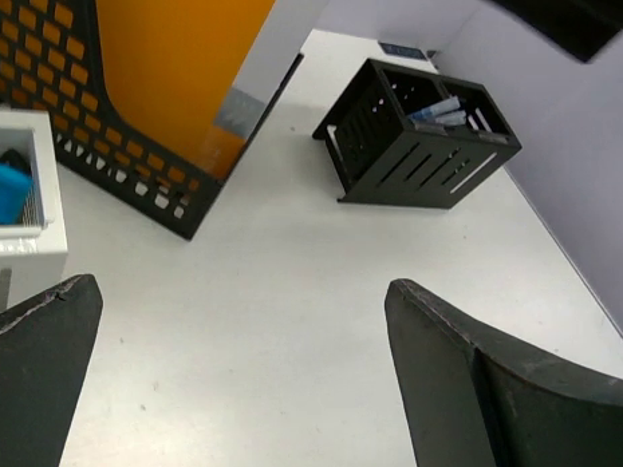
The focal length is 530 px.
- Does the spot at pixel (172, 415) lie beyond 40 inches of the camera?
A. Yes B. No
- B. No
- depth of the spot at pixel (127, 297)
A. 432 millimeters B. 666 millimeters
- A. 432 millimeters
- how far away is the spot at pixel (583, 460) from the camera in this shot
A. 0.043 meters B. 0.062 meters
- B. 0.062 meters
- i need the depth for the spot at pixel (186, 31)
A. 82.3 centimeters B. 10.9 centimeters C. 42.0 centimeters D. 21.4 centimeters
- C. 42.0 centimeters
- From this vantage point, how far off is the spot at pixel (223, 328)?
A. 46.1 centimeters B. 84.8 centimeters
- A. 46.1 centimeters
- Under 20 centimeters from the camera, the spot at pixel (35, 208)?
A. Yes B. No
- B. No
